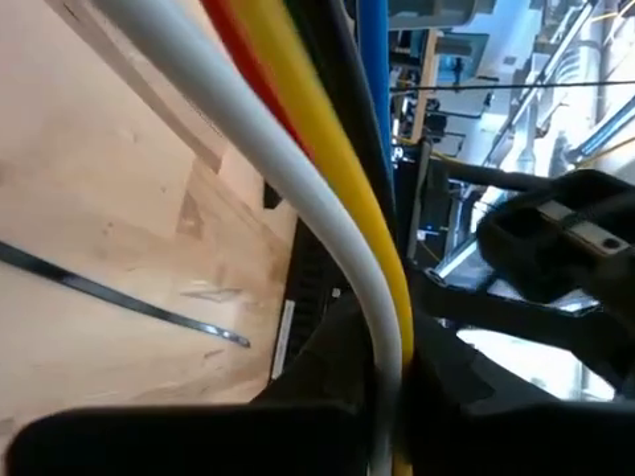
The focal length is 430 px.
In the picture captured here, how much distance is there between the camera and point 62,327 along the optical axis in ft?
0.512

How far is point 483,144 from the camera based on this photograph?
460.5cm

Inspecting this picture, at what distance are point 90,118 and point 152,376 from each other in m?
0.140

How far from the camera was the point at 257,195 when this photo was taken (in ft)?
1.135

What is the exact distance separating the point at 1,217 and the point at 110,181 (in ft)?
0.154

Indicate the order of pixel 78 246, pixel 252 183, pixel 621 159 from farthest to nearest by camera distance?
pixel 621 159, pixel 252 183, pixel 78 246

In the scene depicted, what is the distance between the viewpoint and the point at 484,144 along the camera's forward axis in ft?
15.106

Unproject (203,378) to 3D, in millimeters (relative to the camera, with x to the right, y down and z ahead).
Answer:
(-80, 99, 306)

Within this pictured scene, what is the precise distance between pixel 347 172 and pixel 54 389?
154 millimetres

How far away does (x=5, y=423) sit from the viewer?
0.455ft

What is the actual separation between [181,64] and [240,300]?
1.058 ft

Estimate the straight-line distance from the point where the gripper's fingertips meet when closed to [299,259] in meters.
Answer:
0.375

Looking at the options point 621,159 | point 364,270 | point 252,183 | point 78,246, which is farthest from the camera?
point 621,159

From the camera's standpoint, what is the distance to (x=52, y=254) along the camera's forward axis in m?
0.145

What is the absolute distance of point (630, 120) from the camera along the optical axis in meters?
3.502

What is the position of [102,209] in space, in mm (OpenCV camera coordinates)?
(-81, -11, 166)

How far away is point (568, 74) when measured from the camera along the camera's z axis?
4285 mm

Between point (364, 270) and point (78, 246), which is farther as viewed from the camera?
point (78, 246)

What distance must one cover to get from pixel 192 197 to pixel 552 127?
4.989 meters

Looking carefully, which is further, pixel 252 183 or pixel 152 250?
pixel 252 183

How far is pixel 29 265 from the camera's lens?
0.448 ft

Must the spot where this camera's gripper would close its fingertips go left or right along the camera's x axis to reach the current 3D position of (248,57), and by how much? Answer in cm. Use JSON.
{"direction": "left", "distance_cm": 2.4}

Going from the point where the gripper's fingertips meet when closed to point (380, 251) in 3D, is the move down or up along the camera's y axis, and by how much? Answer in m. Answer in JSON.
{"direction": "up", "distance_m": 0.018}

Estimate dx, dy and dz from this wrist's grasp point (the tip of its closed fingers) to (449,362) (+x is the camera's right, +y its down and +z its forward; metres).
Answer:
(0.005, 0.000, -0.040)

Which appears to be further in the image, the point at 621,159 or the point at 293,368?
the point at 621,159

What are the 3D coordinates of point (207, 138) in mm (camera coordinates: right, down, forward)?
(-60, -55, 240)

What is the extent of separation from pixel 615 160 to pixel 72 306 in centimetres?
453.2
